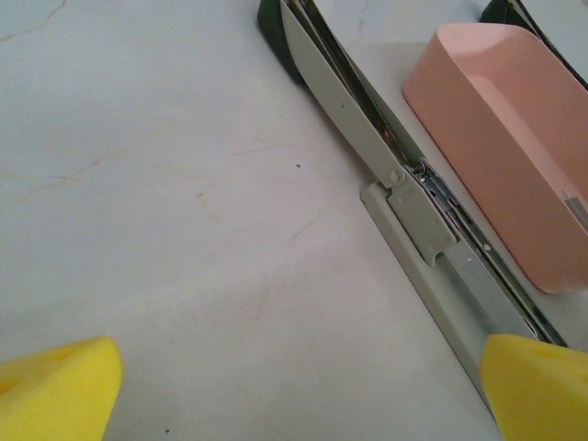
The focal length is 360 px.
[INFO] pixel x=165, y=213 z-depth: 14 cm.
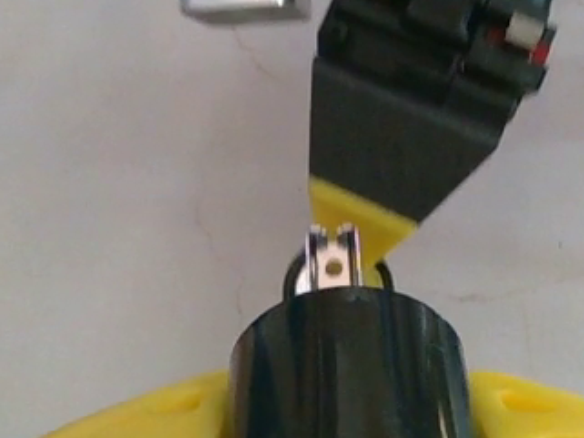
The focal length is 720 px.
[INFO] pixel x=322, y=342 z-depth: 7 cm.
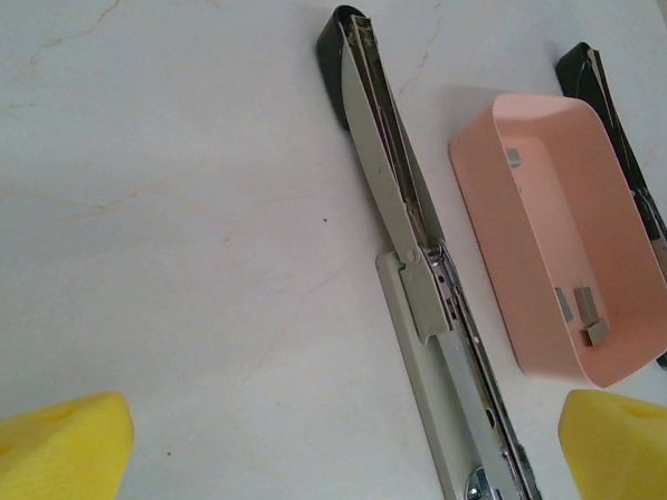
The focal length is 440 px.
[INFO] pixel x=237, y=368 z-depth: 18 cm.
